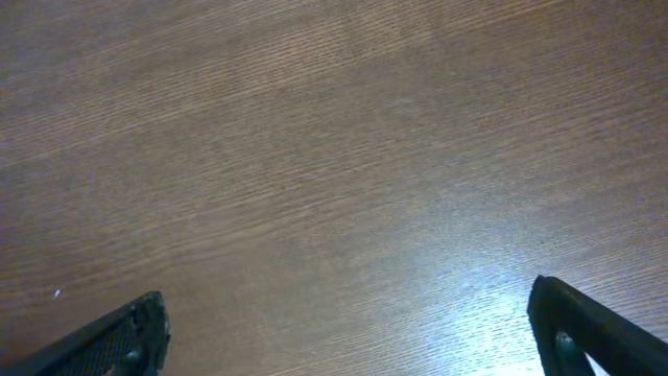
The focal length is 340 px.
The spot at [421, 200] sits 24.9 centimeters from the camera.
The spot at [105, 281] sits 24.7 centimeters from the camera.
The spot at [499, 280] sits 25.3 centimeters from the camera.
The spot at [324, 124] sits 24.5 centimeters from the camera.
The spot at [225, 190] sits 24.6 centimeters from the camera.
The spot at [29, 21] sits 23.7 centimeters from the camera.
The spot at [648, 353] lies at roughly 5.5 centimeters from the camera.
